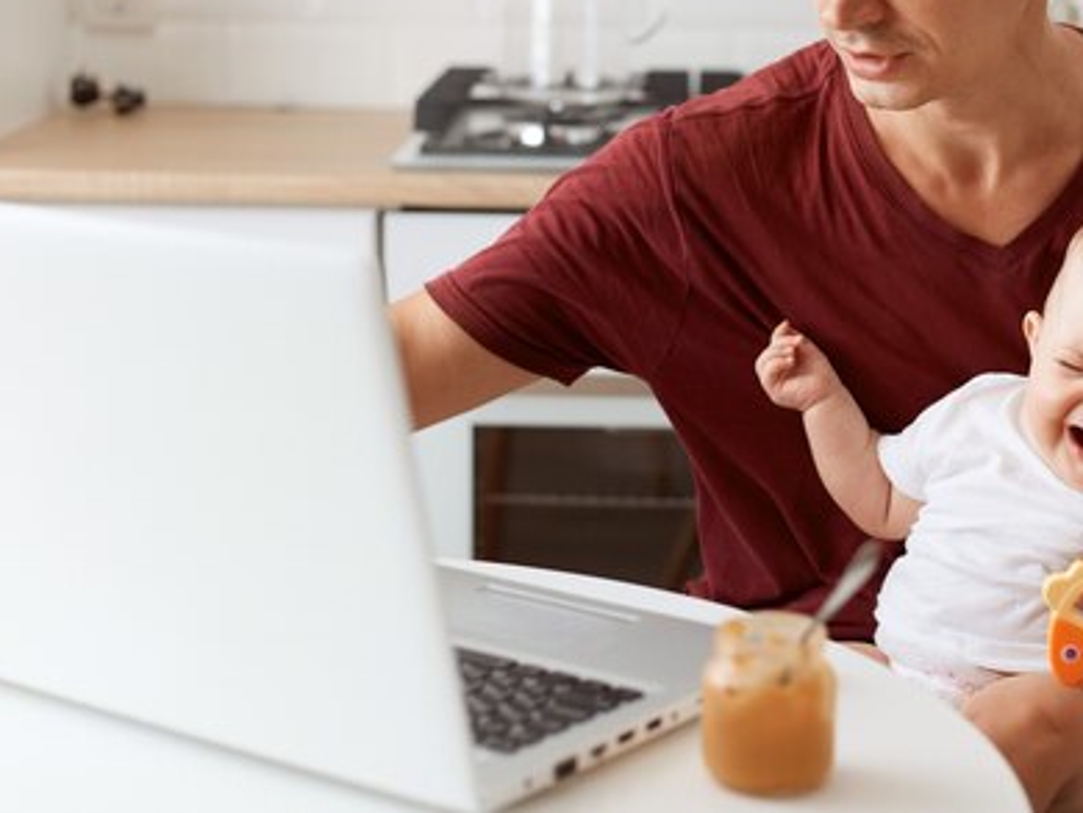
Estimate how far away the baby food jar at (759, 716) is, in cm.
133.5
